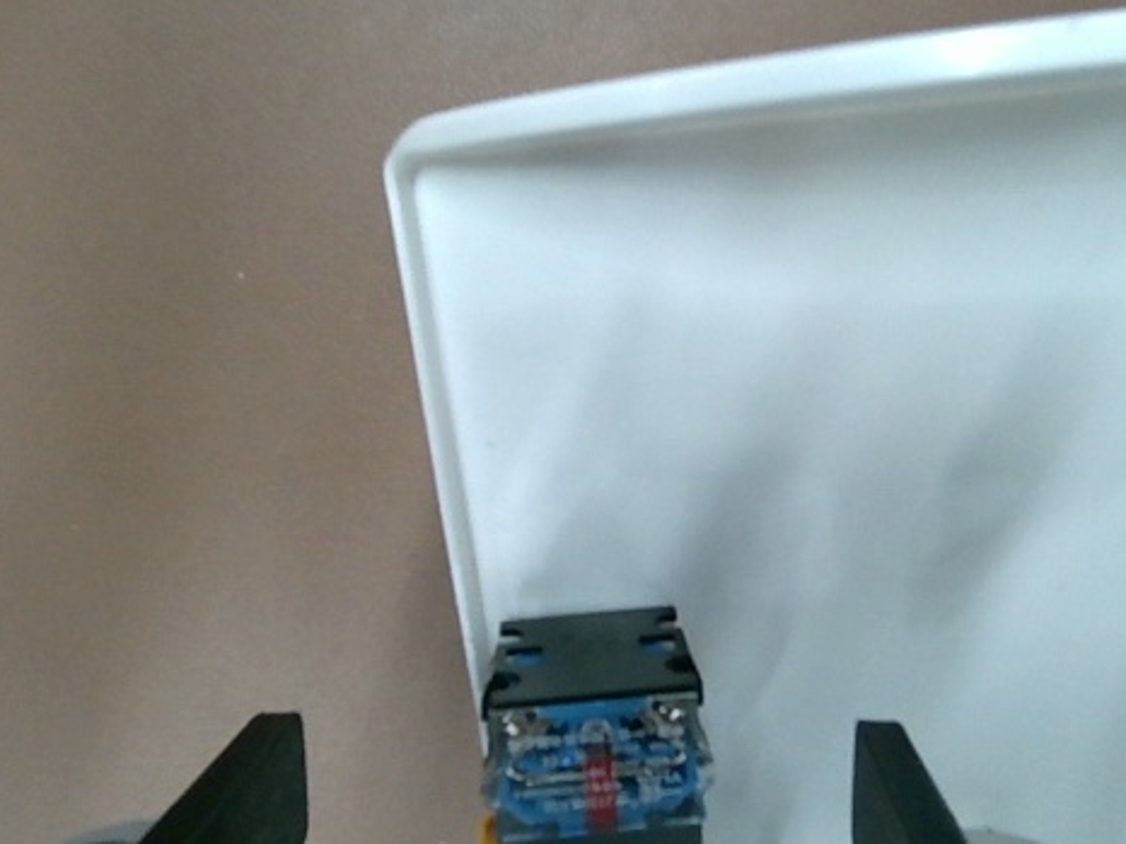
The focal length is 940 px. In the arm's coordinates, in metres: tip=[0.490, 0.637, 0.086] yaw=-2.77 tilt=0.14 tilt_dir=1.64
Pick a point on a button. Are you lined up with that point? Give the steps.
Button: pixel (593, 753)
Going straight down, the gripper lands at: (587, 743)
Error right in the picture ≈ 0.002 m
Error up in the picture ≈ 0.006 m
Picture right, in the arm's axes = (cos(yaw), sin(yaw)) = (cos(-2.77), sin(-2.77)) = (-0.932, -0.363)
Picture up, in the arm's axes = (-sin(yaw), cos(yaw)) = (0.363, -0.932)
Move = error right × picture right + error up × picture up = 0.002 × (-0.932, -0.363) + 0.006 × (0.363, -0.932) = (0.000, -0.006) m
New position = tip + move = (0.490, 0.637) + (0.000, -0.006) = (0.490, 0.631) m
Distance to move = √(0.000² + (-0.006)²) = 0.006 m
Lined up (within 0.02 m)? 0.006 < 0.02, so yes
